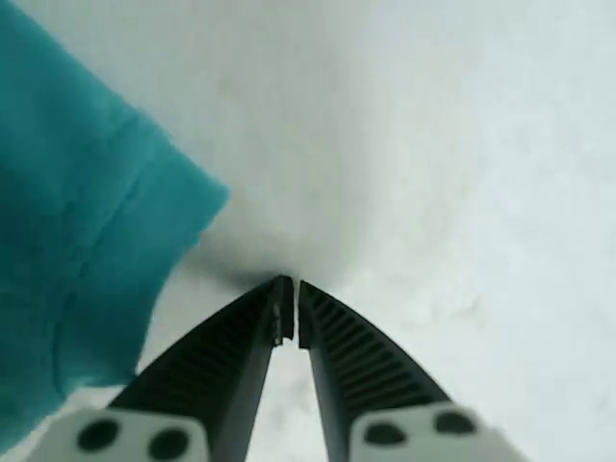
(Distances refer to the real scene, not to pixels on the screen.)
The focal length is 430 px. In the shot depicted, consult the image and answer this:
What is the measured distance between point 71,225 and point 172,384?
5.5cm

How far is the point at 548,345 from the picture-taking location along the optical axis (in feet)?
0.460

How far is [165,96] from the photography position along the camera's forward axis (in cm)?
10.9

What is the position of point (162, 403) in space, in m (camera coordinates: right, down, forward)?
(-0.029, 0.033, 0.083)

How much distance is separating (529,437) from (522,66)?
4.78 inches

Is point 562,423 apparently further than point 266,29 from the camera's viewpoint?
Yes

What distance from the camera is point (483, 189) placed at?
12.4 cm

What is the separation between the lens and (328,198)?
0.120 meters

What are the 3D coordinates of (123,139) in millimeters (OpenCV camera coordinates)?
(-49, -24, 111)

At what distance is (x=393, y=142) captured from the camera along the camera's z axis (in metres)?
0.118

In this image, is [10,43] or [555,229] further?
[555,229]

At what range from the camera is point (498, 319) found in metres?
0.136

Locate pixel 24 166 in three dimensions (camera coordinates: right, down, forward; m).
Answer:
(-0.074, -0.017, 0.110)

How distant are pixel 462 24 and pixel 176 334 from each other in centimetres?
11.5

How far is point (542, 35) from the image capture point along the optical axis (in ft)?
0.373

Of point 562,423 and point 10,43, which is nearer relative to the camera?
point 10,43

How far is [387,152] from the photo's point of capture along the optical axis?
11.8cm

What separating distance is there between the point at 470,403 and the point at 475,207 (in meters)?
0.067

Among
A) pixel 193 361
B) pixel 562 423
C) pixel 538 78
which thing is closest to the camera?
pixel 193 361

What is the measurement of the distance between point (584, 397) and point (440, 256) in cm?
7.6

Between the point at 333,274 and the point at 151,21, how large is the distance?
80 mm

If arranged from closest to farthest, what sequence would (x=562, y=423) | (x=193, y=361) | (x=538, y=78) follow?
(x=193, y=361)
(x=538, y=78)
(x=562, y=423)

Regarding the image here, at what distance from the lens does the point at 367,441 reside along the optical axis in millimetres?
73
